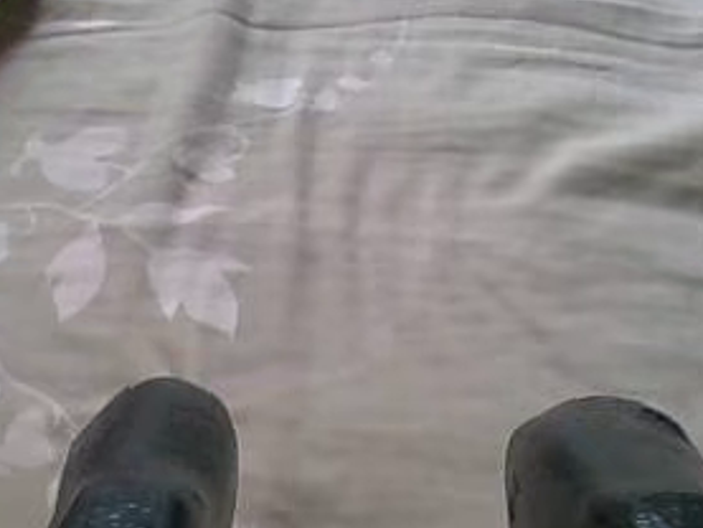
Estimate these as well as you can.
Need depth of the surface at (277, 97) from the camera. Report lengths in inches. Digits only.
16.3
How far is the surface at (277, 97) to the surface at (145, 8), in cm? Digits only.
7.3
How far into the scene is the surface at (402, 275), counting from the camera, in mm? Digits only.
365
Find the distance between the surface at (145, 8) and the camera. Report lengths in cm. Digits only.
43.5
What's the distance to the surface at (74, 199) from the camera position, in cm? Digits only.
37.7
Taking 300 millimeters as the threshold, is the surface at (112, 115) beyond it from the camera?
Yes
